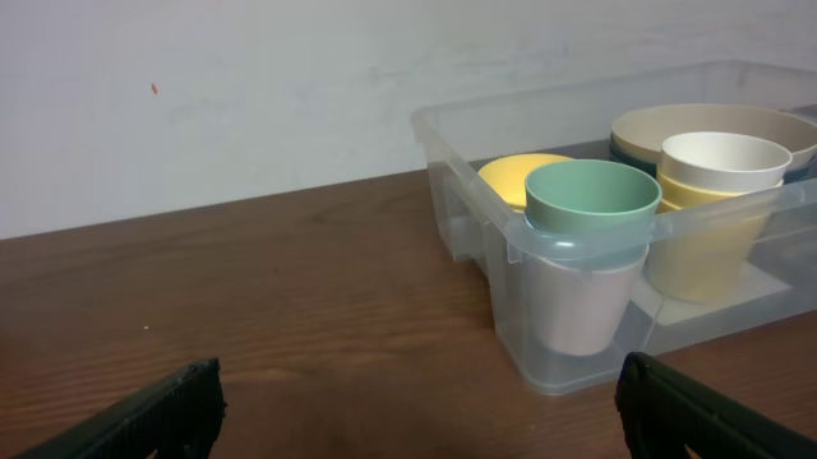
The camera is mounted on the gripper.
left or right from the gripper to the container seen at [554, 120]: Right.
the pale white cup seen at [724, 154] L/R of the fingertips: Right.
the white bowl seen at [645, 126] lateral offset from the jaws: 245 millimetres right.
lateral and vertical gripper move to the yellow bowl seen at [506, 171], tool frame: 98 millimetres right, then 62 millimetres down.
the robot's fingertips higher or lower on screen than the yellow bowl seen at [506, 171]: Lower.
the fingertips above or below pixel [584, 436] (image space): Above.
